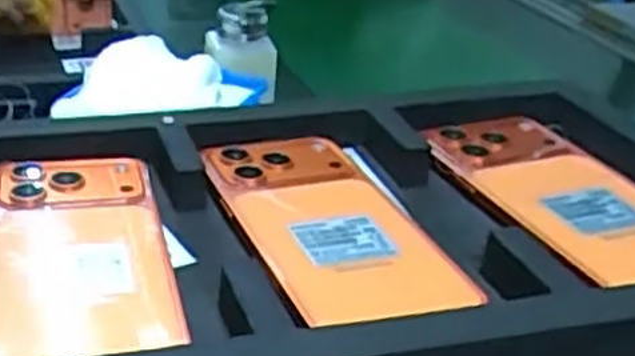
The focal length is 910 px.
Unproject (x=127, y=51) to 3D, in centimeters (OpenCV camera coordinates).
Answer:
(-14.4, -9.5, 67.8)

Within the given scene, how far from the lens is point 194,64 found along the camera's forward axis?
0.68 metres

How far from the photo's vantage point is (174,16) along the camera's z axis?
3.397ft

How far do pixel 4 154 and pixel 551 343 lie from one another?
0.27m

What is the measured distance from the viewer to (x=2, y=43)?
851 millimetres

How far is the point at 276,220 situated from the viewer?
1.372ft

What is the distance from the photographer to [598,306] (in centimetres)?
35.1

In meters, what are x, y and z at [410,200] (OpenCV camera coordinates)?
(0.046, 0.012, 0.473)

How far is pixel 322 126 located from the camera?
1.626 feet

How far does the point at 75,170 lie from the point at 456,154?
19.5 cm

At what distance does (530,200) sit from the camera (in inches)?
17.53

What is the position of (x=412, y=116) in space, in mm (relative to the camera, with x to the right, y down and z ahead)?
(51, -33, 517)

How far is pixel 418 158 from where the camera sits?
1.559 ft

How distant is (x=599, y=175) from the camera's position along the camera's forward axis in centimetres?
47.2
